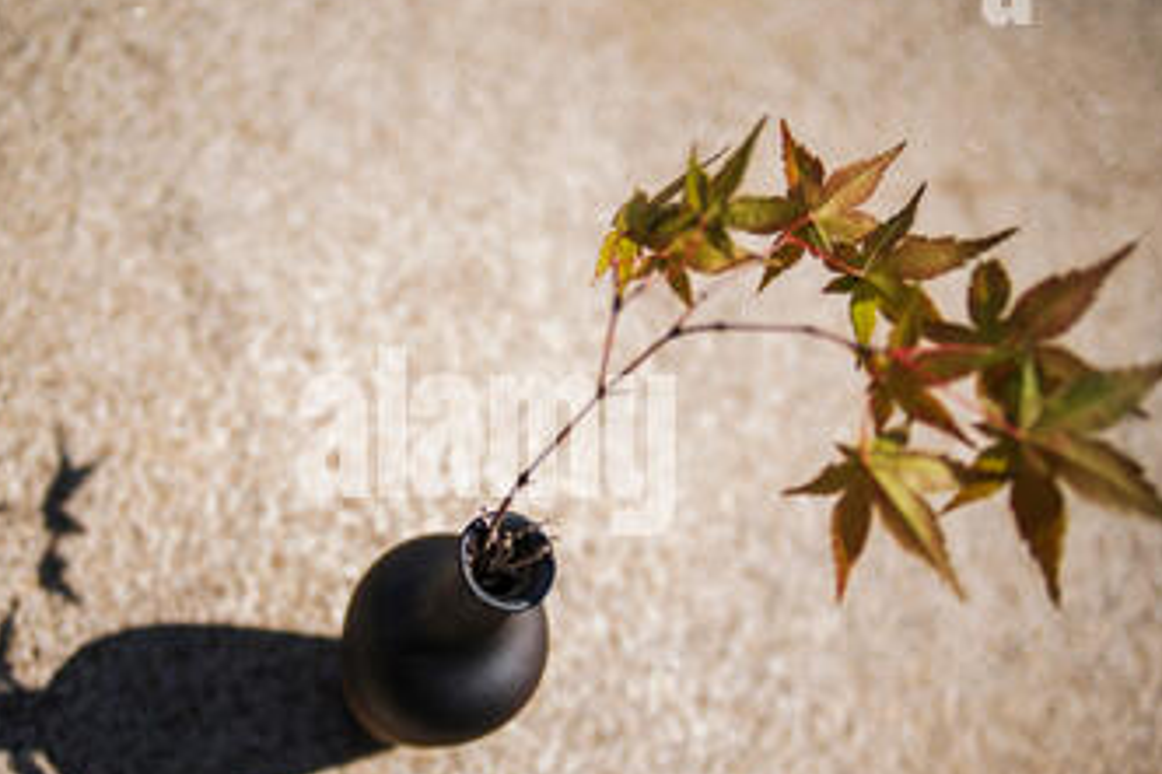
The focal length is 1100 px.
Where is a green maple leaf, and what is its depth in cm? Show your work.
Location: (890, 499)
Opposite edges: (827, 467), (960, 586)
Size in the image = √((960 − 827)² + (586 − 467)²) = 178 px
Physical size ≈ 5.4 cm
Depth = focal length × physical size / size in the image = 1100 × 5.4 / 178 = 33.4 cm
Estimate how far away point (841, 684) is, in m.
0.703
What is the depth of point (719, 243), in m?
0.323
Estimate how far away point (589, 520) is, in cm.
70.3
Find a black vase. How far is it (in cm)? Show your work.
Location: (442, 642)
Opposite edges: (365, 726), (530, 523)
Size in the image = √((530 − 365)² + (726 − 523)²) = 262 px
Physical size ≈ 11.7 cm
Depth = focal length × physical size / size in the image = 1100 × 11.7 / 262 = 49.1 cm
